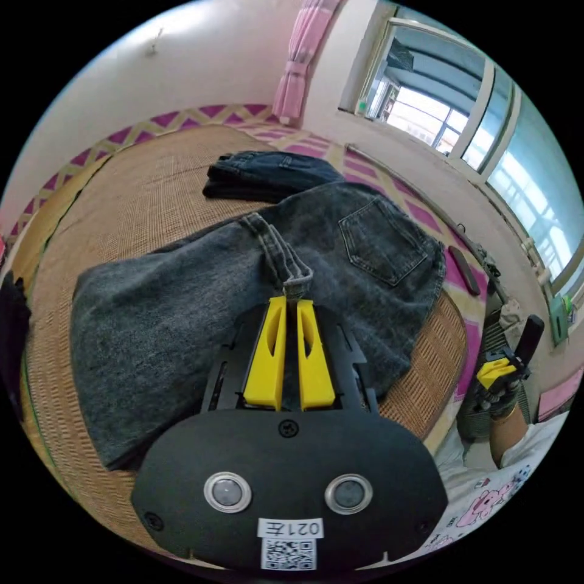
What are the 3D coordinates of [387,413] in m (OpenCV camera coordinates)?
(0.110, 0.139, 0.158)

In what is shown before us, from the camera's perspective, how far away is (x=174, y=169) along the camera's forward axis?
1.109ft

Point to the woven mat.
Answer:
[140, 176]

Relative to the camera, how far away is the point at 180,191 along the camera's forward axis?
0.277 metres

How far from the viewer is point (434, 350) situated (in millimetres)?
215

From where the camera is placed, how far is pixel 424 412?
0.162 metres

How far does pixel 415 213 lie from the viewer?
1.768ft

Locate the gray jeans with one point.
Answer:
(243, 274)

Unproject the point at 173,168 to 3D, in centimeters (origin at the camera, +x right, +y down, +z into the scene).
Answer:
(-36.0, -37.8, 33.9)

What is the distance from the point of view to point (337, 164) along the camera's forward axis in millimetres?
637

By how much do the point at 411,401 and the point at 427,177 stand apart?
1.160 m

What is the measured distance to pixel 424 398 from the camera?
17.3cm

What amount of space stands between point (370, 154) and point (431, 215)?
63.8 centimetres

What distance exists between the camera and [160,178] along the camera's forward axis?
0.303m
